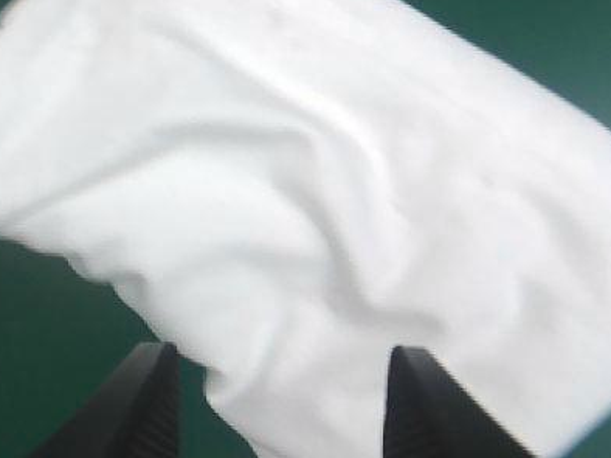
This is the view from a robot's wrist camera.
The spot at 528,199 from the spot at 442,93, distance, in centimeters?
4.8
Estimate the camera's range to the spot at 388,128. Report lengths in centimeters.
28.1
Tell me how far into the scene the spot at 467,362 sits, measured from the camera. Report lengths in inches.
10.5
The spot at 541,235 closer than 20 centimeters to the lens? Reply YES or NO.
NO
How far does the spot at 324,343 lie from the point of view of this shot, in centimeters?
28.4
